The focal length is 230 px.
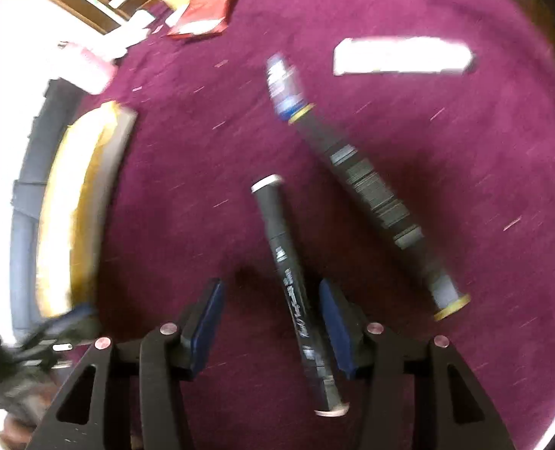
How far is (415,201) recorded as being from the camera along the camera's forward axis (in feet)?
0.392

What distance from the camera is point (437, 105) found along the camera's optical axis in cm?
12.0

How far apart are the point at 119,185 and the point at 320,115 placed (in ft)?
0.740

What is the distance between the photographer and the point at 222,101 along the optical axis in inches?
7.30

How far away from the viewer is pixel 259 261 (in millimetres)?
148

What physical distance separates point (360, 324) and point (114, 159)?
279 millimetres

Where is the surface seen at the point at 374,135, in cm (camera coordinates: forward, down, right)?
(13.5, -5.8, 6.3)

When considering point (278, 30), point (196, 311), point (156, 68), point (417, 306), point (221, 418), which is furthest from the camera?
point (156, 68)

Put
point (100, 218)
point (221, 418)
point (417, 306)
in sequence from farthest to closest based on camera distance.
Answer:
point (100, 218) > point (221, 418) > point (417, 306)

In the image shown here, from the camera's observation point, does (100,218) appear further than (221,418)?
Yes

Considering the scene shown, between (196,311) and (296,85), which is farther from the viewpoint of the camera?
(296,85)

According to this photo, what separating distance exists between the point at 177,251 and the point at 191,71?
203 mm

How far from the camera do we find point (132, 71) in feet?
0.943

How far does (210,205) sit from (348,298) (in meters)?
0.116

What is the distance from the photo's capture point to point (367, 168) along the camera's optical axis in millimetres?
131

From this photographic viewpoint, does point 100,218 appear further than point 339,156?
Yes

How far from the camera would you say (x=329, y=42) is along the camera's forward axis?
0.522 feet

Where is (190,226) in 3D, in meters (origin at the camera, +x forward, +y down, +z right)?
(0.172, 0.001, -0.067)

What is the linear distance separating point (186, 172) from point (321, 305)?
0.486 ft

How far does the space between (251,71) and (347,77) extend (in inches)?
3.50

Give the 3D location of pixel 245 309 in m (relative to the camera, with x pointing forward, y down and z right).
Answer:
(0.145, 0.055, -0.021)

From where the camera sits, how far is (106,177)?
208mm

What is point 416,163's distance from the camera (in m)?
0.122
